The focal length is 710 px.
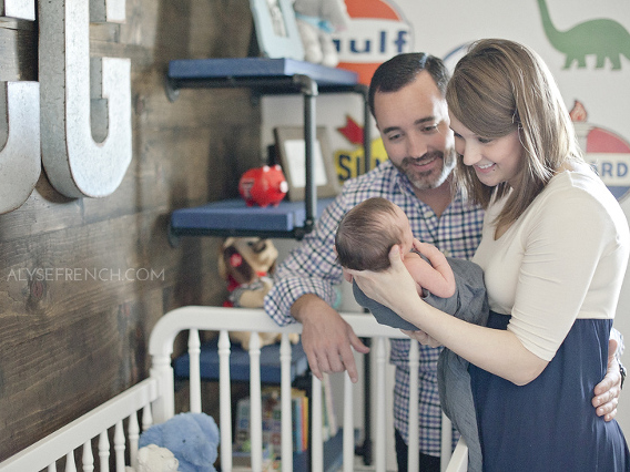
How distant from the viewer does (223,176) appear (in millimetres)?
2116

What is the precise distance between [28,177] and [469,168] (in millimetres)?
760

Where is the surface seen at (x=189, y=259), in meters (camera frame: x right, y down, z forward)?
(-0.34, 0.06, 1.92)

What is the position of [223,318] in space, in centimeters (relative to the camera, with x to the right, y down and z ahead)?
(-20, 18, 154)

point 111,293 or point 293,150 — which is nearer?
point 111,293

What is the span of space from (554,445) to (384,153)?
4.69 ft

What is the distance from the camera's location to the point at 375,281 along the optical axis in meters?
1.12

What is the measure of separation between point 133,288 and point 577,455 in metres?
1.01

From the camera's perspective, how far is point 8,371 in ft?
3.99

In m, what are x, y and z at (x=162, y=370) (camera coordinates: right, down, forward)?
(-0.33, 0.29, 1.55)

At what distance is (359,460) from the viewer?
239 centimetres

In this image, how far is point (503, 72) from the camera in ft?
3.44

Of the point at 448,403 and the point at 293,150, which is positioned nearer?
the point at 448,403

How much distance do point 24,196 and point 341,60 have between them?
1.39 meters

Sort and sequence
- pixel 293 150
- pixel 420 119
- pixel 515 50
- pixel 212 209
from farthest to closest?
pixel 293 150 → pixel 212 209 → pixel 420 119 → pixel 515 50

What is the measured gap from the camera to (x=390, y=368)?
2361 millimetres

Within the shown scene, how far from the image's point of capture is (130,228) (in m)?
1.61

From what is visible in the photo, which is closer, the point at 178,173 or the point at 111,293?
the point at 111,293

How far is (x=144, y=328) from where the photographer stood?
1703 mm

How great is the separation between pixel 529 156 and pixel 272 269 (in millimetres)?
1182

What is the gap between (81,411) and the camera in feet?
4.76

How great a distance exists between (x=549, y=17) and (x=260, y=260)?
3.74ft

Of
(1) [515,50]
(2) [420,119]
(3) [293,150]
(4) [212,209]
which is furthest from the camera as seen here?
(3) [293,150]
